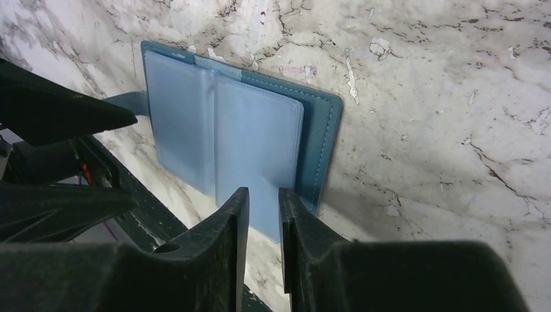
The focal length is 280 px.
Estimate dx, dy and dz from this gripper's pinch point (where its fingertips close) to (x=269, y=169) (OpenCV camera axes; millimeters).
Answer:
(2, -12, 15)

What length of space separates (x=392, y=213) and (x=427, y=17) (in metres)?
0.083

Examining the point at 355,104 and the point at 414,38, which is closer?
the point at 414,38

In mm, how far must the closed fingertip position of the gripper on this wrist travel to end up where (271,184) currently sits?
19

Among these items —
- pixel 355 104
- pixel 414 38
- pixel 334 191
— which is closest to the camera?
pixel 414 38

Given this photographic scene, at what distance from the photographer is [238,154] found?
0.580 feet

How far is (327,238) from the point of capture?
0.263 ft

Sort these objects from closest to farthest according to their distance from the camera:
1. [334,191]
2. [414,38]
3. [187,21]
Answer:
[414,38] → [334,191] → [187,21]

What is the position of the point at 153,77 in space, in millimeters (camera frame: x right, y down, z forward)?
(-92, -59, 206)

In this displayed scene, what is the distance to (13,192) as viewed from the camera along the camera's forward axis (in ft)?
0.430

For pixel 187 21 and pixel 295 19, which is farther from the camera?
pixel 187 21

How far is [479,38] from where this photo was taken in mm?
91

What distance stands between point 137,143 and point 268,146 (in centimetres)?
17.8

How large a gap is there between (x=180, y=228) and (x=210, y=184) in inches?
4.12

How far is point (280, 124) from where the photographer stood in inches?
5.85

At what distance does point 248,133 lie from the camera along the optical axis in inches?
6.53

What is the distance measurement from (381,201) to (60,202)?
162mm

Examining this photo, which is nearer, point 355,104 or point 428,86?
point 428,86

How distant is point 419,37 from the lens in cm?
10.1

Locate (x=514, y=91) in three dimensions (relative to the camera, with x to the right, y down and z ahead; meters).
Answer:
(0.077, -0.021, 0.091)

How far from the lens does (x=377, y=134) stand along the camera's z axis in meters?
0.124

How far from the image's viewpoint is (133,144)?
284 mm

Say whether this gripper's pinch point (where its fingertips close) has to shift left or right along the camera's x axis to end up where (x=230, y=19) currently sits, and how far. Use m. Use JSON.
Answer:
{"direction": "left", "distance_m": 0.019}

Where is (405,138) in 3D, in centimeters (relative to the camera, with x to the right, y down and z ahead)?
(5.3, -0.8, 11.7)

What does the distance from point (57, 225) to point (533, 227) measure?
0.731 ft

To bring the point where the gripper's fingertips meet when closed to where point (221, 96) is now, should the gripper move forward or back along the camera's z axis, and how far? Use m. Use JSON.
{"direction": "forward", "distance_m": 0.021}

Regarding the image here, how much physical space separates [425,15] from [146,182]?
0.939 feet
